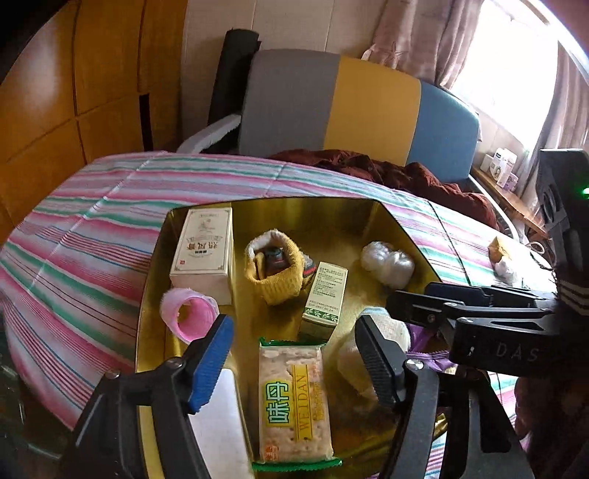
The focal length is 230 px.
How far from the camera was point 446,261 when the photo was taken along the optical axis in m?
0.309

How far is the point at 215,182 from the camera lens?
37.7 centimetres

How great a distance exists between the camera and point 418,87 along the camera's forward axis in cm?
66.2

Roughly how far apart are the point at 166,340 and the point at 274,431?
126 millimetres

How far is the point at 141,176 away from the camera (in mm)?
381

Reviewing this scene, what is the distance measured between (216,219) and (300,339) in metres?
0.147

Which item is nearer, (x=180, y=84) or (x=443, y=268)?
(x=443, y=268)

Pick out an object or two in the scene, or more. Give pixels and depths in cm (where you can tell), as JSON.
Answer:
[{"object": "striped bedspread", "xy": [92, 228]}, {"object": "clear plastic wad", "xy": [387, 264]}, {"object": "pink hair roller", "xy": [191, 313], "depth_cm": 15.0}, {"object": "cracker packet", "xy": [293, 402], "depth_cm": 13.6}, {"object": "dark red garment", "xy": [405, 173], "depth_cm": 76.3}, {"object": "gold tin box", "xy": [295, 206], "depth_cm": 27.8}]

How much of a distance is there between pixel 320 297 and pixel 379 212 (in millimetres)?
164

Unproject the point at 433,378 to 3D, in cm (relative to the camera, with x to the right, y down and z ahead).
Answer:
(5.1, 4.4, 6.2)

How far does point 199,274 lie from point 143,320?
61 millimetres

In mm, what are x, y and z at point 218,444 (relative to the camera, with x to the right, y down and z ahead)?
(-51, 127, 110)

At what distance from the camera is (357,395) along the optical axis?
166 millimetres

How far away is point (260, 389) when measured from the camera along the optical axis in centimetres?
14.3

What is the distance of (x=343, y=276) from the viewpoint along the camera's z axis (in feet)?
0.720

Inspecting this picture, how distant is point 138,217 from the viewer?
29.0 cm

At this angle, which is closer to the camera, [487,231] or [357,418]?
[357,418]
